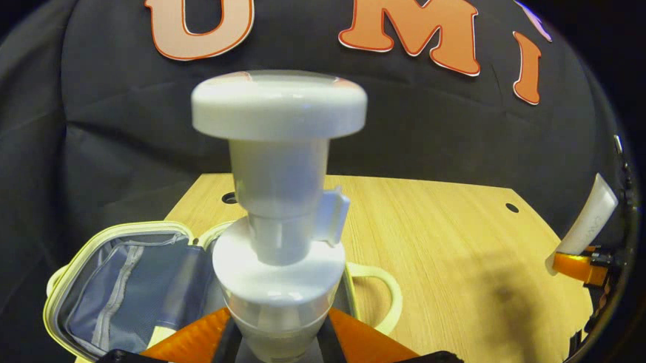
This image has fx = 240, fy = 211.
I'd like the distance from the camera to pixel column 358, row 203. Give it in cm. 58.3 cm
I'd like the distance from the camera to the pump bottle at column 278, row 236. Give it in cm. 7.0 cm
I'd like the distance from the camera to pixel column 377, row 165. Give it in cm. 67.7 cm
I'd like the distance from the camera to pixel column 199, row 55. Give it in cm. 41.8 cm
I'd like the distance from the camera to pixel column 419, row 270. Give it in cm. 38.8 cm
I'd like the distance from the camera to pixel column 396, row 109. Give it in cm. 56.6 cm
